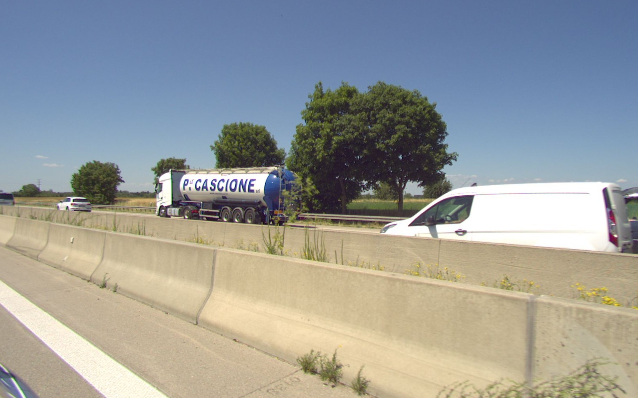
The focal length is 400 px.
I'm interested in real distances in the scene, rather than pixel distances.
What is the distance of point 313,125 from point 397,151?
7049 millimetres

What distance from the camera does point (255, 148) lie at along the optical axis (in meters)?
41.5

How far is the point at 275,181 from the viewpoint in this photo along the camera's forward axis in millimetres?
23803

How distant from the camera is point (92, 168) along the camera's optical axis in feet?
253

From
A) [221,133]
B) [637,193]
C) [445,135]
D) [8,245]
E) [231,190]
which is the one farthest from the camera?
[221,133]

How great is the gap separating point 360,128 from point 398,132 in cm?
271

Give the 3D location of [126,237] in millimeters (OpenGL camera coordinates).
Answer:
(-5047, -994, -10912)

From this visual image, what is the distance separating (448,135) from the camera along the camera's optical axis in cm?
3126

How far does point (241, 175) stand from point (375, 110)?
423 inches

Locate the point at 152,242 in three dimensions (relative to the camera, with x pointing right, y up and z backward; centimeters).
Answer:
(-436, -112, -1085)

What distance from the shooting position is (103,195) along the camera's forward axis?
74.1 m

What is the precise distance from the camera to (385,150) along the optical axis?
28.5 metres

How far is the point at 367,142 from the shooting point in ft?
96.7

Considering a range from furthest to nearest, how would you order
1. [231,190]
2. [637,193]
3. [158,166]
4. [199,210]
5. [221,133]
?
[158,166] → [221,133] → [199,210] → [231,190] → [637,193]

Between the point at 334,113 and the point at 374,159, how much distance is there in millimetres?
5232

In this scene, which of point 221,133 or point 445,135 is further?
point 221,133

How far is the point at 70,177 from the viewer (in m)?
81.7

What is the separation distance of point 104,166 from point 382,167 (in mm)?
66760

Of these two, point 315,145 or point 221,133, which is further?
point 221,133

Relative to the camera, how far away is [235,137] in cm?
4090

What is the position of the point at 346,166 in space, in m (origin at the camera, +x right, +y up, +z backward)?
(2.30, 2.70, -33.66)

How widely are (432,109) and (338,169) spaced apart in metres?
8.76

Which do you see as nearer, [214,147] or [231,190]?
[231,190]
